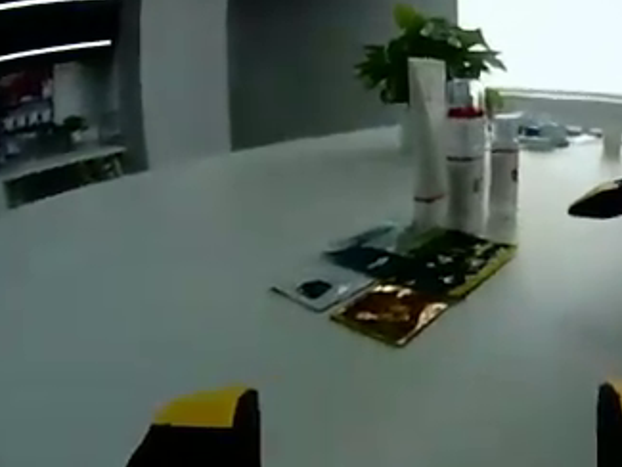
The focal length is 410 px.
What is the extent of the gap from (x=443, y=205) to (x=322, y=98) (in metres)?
2.786

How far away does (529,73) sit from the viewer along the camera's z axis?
1.941 m

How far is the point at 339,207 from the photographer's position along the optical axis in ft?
1.857

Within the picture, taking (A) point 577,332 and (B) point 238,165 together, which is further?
(B) point 238,165

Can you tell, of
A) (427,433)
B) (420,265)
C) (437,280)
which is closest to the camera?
(427,433)

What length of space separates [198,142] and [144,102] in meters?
0.513

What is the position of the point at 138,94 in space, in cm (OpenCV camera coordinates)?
(-123.7, -89.4, 250.9)

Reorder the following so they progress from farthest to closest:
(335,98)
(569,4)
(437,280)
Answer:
(335,98), (569,4), (437,280)

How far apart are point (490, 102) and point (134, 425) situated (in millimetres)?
979

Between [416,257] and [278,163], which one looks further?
[278,163]

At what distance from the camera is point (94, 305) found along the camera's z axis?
0.345m

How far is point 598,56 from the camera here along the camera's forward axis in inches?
63.50

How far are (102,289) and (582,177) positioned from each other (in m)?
0.767

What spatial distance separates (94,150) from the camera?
2289mm

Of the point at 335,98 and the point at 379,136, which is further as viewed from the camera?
the point at 335,98

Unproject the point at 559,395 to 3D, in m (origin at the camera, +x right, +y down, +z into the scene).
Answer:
(0.126, 0.090, 0.174)

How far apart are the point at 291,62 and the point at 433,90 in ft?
10.063

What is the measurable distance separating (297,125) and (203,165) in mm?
2351

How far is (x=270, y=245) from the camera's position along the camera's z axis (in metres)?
0.451

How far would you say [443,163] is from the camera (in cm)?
41.7

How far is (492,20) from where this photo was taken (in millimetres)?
1995

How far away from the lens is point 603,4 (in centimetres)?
148.6

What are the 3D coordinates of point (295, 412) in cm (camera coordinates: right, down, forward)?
(-1.3, 9.6, 20.5)
